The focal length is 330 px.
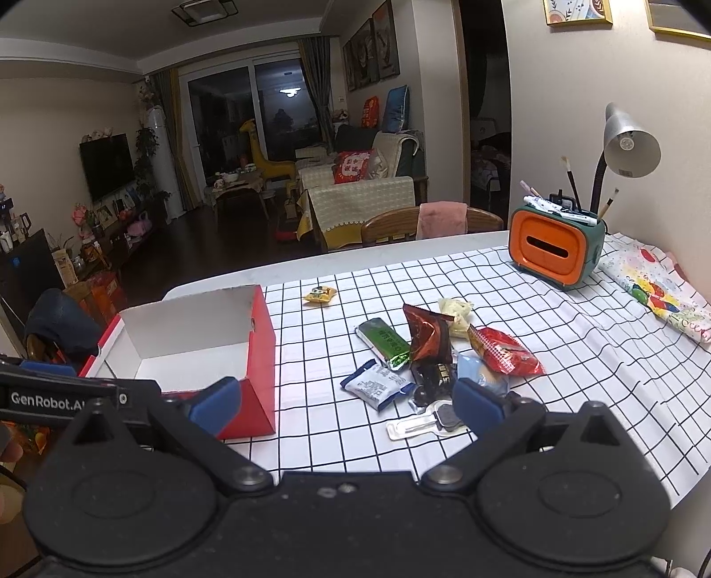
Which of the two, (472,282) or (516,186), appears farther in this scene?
(516,186)

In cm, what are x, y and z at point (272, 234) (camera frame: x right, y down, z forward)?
(-71.4, -66.3, 305.1)

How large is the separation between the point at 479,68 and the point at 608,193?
11.319 ft

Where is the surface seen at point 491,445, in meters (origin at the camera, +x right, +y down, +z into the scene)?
(0.033, 0.032, 0.065)

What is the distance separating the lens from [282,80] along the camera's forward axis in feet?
13.166

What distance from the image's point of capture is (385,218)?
0.953m

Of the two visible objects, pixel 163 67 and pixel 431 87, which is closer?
pixel 431 87

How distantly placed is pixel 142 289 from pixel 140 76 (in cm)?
338.4

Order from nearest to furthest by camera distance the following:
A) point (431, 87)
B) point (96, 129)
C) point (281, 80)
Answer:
point (431, 87) → point (96, 129) → point (281, 80)

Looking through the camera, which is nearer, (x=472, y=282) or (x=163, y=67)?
(x=472, y=282)

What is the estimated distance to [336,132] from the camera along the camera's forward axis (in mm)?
4395

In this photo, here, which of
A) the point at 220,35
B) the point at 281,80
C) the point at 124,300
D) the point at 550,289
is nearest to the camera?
the point at 550,289

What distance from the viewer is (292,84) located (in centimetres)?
406.8

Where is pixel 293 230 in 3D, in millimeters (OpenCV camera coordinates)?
(-461, -636, 2770)

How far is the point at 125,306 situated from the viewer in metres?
2.203

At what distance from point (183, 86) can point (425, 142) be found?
403.5 centimetres

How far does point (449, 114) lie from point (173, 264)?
2.678 metres

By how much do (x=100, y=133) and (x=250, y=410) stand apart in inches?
164.29

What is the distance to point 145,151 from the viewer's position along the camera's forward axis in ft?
11.695

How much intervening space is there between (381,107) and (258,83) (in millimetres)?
2472

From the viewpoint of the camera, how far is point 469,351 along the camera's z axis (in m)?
0.477

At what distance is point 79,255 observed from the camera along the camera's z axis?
231.3 cm

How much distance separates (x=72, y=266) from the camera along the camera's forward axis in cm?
195.8
